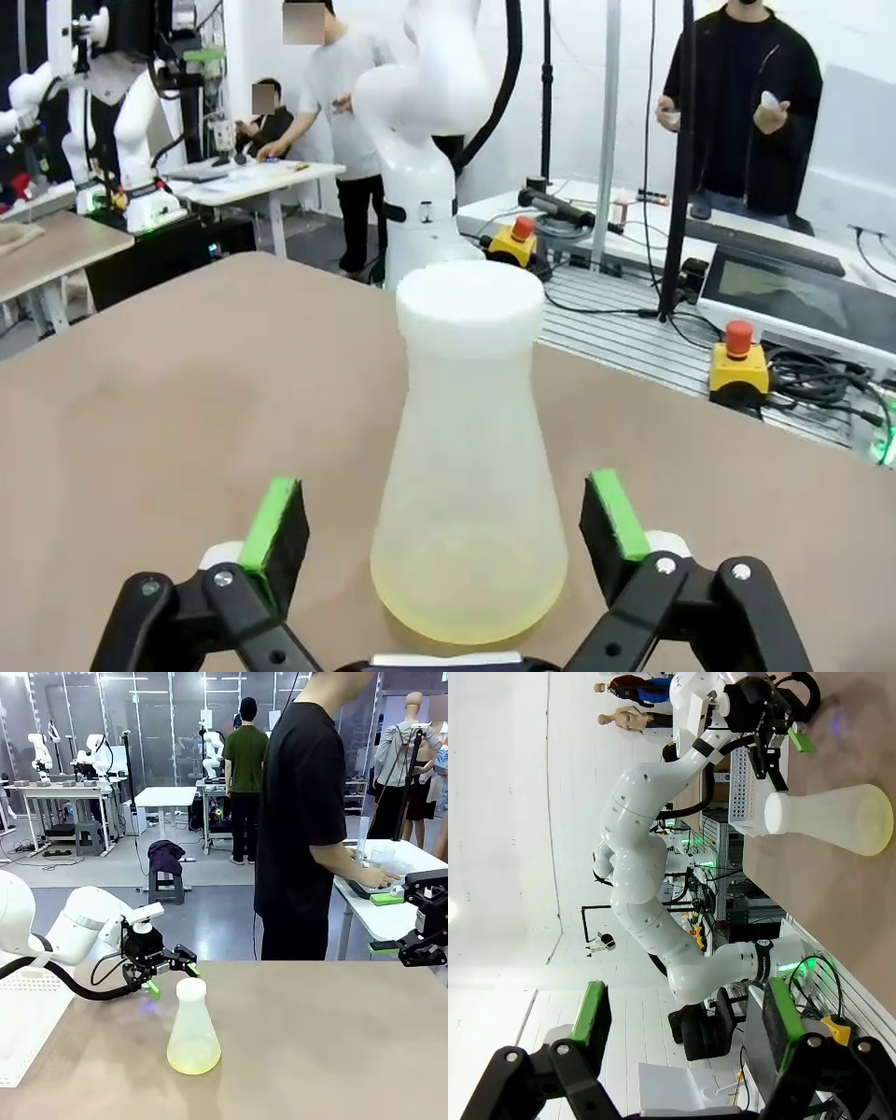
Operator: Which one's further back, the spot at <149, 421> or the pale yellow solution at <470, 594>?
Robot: The spot at <149, 421>.
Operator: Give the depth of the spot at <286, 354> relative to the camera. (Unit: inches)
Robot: 18.5 inches.
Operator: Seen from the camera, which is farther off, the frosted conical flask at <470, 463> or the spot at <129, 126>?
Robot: The spot at <129, 126>.
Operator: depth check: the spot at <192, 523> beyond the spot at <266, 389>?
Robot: No.
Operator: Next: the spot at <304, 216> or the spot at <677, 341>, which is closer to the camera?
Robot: The spot at <677, 341>.
